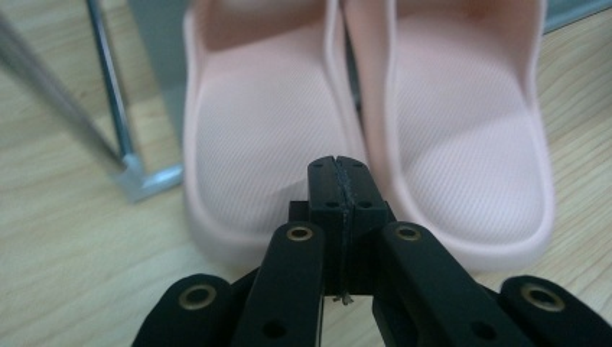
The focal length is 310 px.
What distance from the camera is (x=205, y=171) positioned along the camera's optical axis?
0.492 feet

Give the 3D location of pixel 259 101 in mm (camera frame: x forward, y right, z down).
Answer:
(176, -26, -40)

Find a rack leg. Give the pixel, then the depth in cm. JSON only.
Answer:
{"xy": [114, 109], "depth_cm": 20.1}

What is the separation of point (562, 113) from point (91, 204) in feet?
0.97

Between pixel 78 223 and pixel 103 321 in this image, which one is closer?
pixel 103 321

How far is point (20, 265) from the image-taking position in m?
0.16

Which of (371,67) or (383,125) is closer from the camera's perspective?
(383,125)

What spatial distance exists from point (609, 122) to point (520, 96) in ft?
0.25

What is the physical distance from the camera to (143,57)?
23.7 cm

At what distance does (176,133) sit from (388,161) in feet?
0.43

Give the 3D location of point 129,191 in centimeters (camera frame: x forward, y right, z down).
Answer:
(16.6, -9.3, 1.0)

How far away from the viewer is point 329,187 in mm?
90

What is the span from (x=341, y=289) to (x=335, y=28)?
0.546 ft

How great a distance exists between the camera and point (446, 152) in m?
0.16

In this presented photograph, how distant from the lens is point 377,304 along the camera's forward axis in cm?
7.9

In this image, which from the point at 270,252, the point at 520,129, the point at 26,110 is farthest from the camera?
the point at 26,110

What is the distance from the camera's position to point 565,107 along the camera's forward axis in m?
0.20

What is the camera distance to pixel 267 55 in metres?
0.19
